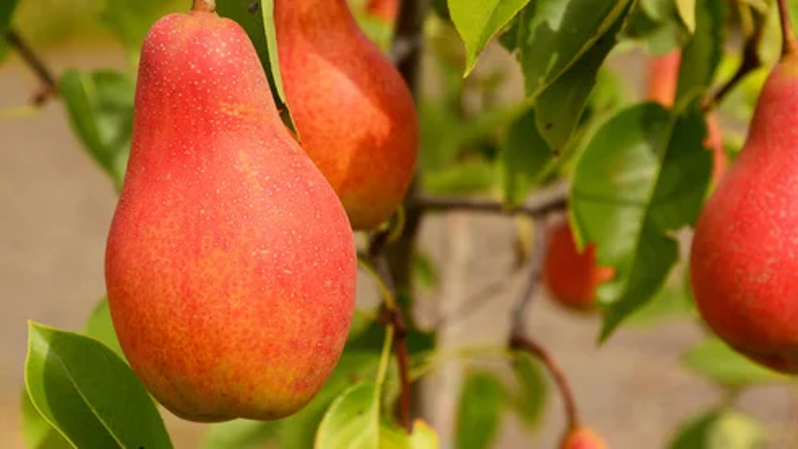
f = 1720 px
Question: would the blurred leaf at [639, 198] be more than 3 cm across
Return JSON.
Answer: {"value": true}

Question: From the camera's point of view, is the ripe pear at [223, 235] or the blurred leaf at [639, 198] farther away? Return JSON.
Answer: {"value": "blurred leaf"}

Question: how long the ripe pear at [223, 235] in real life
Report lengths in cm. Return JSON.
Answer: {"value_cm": 10}

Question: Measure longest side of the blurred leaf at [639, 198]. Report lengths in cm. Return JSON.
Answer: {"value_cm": 8}

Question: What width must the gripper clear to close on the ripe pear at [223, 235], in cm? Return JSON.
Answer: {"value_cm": 6}

